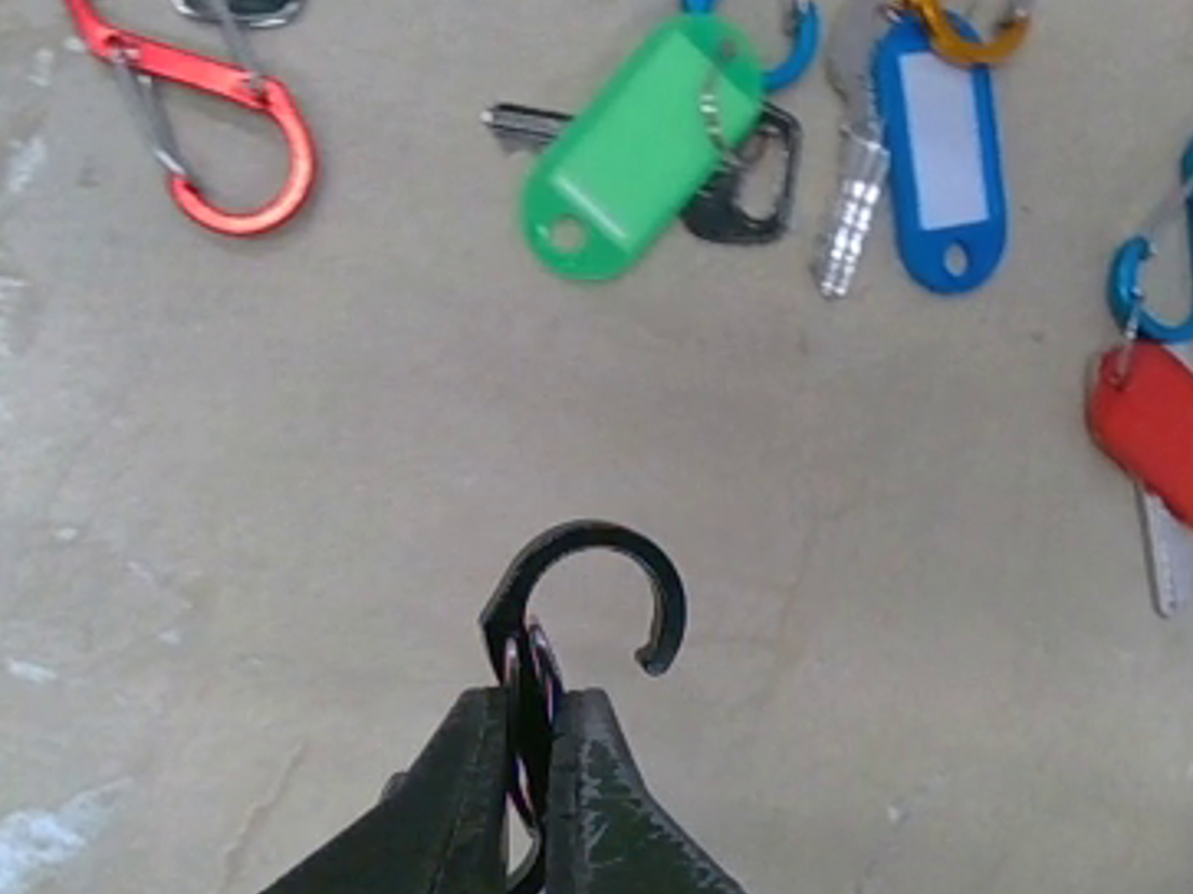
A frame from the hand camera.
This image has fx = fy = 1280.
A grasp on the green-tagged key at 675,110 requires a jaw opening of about 2.1 cm.
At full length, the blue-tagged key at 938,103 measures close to 4.5 cm.
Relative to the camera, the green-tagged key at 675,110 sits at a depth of 20.4 cm.
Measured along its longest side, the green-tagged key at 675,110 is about 4.8 cm.
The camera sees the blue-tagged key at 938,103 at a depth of 22.0 cm.
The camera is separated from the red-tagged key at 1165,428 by 23.4 cm.
